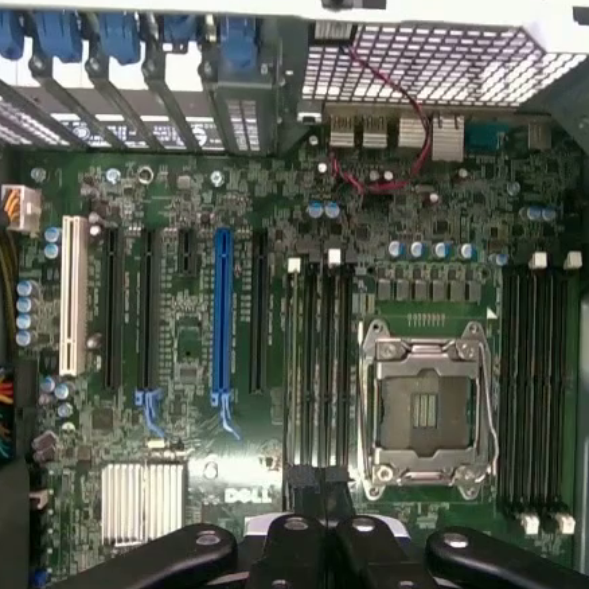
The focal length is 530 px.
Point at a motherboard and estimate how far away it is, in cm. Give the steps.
Pixel: (237, 322)
Edge pixels: (39, 361), (576, 344)
Apparent size = √((576 − 39)² + (361 − 344)²) = 537 px
Real size ≈ 30.7 cm
Depth = focal length × real size ÷ apparent size = 530 × 30.7 ÷ 537 = 30.3 cm
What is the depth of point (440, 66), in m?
0.221
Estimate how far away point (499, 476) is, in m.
0.304
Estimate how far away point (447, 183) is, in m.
0.306
